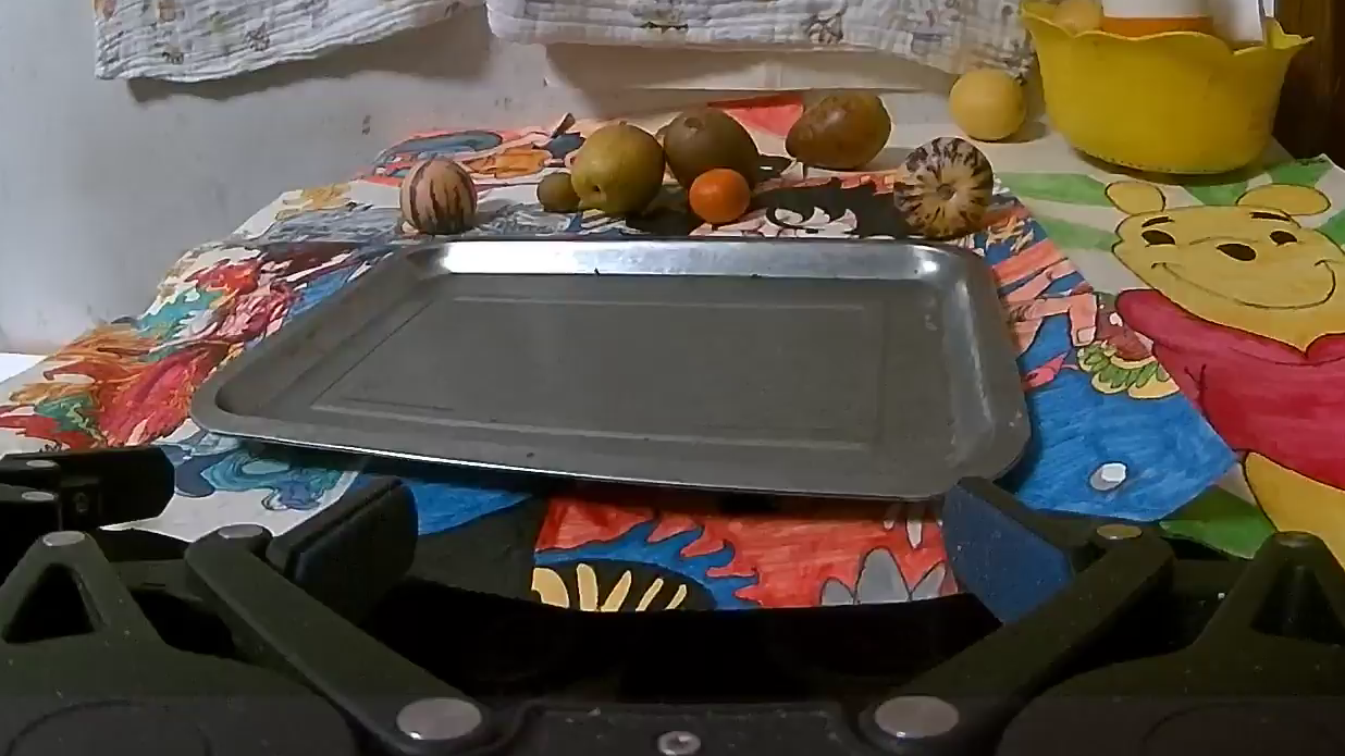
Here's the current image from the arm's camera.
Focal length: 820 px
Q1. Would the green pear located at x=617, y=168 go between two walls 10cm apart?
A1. Yep.

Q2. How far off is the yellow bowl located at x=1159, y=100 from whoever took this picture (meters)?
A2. About 0.422m.

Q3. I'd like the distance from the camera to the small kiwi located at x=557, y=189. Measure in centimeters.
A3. Somewhere near 50.7cm.

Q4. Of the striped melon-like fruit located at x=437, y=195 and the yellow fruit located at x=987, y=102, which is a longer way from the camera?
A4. That would be the yellow fruit.

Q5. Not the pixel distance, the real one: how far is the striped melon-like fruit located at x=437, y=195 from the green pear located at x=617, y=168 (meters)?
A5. I get 0.113m.

